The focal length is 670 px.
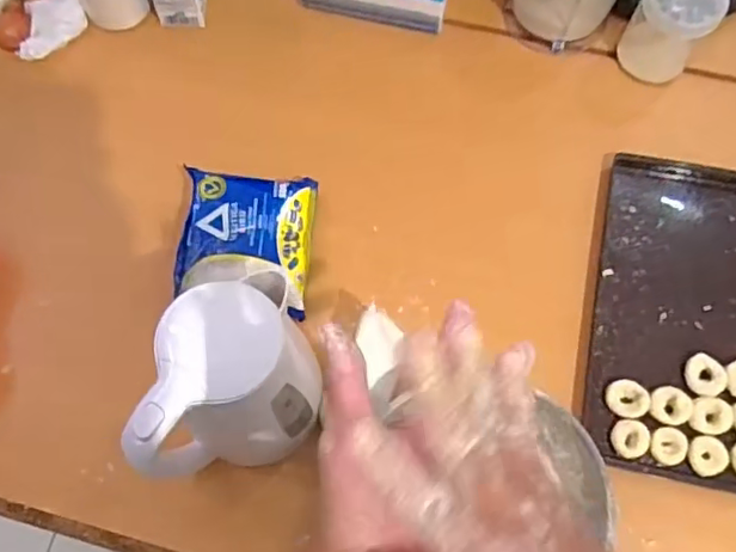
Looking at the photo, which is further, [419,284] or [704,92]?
[704,92]

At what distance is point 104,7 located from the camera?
2.799 ft

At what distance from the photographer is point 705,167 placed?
803 mm

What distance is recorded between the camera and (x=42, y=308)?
2.396 feet

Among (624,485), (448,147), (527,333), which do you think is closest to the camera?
(624,485)

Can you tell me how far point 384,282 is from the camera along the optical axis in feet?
2.52

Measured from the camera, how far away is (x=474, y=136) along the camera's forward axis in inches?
32.10

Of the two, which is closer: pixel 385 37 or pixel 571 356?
pixel 571 356

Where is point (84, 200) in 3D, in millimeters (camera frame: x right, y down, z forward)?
(-337, -89, 784)

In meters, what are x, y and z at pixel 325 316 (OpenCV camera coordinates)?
(-0.049, 0.046, 0.753)

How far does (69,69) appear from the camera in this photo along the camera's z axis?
861 mm

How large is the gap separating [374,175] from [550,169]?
20.4cm

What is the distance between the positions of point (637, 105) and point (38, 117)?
0.74 metres

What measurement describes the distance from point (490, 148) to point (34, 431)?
1.989 feet

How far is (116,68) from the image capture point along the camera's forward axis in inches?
34.10

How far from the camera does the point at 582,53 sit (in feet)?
2.84

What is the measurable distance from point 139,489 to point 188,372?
9.42 inches

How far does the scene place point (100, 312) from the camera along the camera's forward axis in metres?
0.74

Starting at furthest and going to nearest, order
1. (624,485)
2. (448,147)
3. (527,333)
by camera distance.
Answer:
(448,147)
(527,333)
(624,485)

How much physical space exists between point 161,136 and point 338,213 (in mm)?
246

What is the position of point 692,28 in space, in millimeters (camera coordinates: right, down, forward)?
(348, -264, 760)

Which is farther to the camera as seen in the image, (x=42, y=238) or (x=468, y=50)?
(x=468, y=50)

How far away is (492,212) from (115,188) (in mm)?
447
